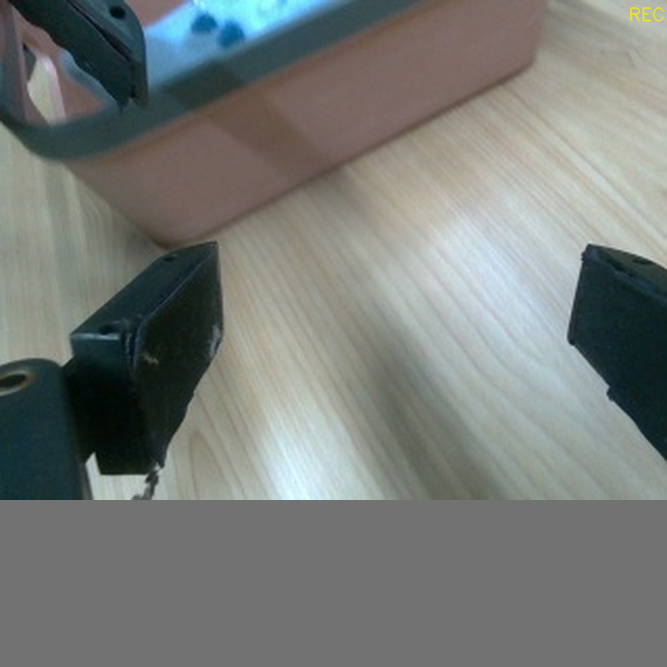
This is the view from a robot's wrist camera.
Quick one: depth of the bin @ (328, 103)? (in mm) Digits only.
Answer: 202
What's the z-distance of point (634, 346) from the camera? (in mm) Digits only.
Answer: 75
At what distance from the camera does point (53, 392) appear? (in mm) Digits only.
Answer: 59
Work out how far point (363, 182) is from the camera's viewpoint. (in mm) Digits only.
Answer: 232
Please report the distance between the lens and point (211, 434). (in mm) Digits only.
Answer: 179
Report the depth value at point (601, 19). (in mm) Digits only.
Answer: 261
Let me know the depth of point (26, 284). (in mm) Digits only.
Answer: 242
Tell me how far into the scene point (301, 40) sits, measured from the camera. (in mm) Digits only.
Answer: 169
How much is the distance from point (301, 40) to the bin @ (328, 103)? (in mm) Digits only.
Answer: 37
